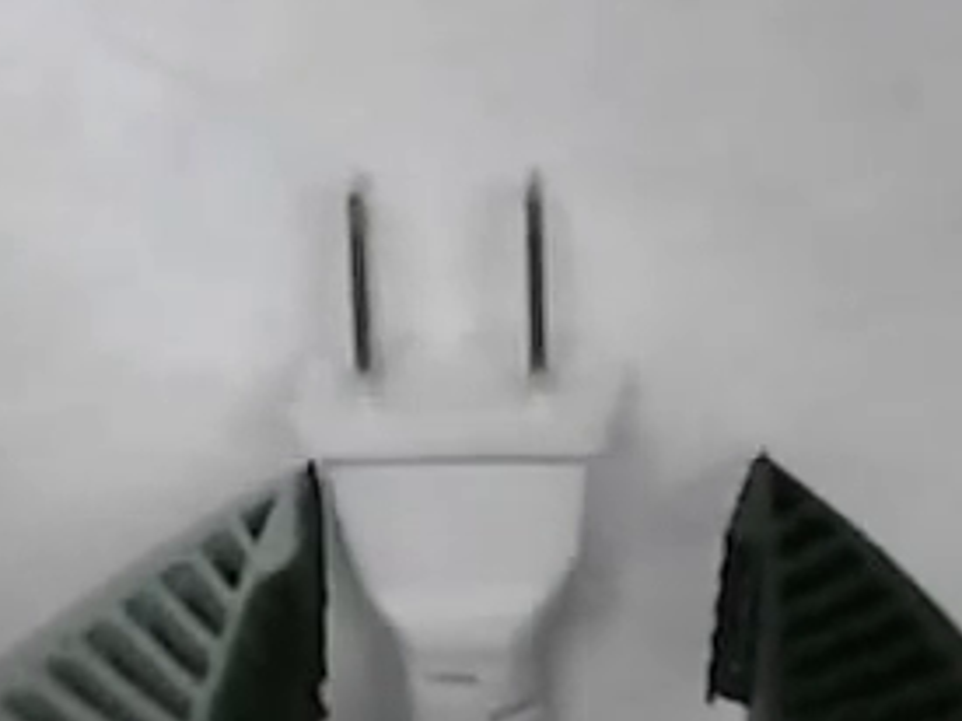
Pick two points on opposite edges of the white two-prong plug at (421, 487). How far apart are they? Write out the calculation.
True size: about 2.1 cm
Endpoints: (320, 467), (577, 520)
Apparent size = sqrt((577 - 320)^2 + (520 - 467)^2) = 262 px
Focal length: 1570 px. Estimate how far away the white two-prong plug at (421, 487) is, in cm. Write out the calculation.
Distance = focal length * true size / apparent size = 1570 * 2.1 / 262 = 12.6 cm
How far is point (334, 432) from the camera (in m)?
0.128
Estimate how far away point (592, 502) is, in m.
0.130
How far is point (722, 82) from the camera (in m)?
0.117
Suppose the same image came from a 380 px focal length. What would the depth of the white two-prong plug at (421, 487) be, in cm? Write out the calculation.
Distance = focal length * true size / apparent size = 380 * 2.1 / 262 = 3.0 cm
